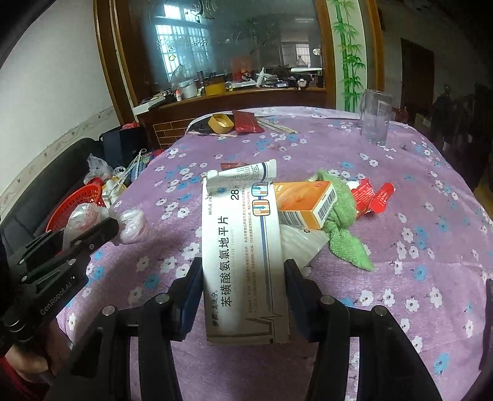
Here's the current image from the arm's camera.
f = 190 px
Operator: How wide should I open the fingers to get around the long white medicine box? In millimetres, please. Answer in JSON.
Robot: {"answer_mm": 50}
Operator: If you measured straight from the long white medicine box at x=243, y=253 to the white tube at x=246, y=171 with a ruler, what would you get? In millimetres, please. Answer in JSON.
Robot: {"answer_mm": 53}
